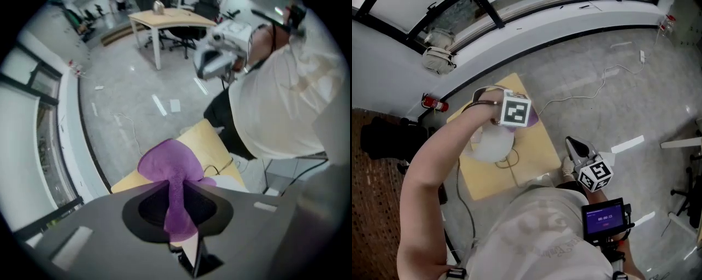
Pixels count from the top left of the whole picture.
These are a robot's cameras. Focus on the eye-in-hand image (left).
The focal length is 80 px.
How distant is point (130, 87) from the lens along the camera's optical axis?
1.07m

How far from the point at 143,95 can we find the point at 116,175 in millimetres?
1243

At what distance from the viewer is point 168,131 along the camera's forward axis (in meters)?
1.09

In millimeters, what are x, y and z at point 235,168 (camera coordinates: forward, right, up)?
(381, 334, -160)

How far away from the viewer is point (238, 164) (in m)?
1.18

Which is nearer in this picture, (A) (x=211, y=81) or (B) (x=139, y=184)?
(B) (x=139, y=184)

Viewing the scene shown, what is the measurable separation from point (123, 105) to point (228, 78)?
131.3cm

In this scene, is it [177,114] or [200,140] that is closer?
[200,140]

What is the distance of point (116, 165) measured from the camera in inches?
40.36

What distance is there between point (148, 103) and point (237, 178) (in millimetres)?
1257

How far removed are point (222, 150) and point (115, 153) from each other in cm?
127.5

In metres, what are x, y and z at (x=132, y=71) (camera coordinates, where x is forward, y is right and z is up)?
(1.078, -0.710, 1.157)

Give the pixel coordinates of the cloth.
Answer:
(168,159)

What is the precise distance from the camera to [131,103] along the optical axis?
3.505 ft

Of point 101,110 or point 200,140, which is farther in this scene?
point 101,110

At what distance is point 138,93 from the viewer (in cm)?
108.0

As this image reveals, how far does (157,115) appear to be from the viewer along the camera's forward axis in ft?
3.58

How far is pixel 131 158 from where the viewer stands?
3.430 ft
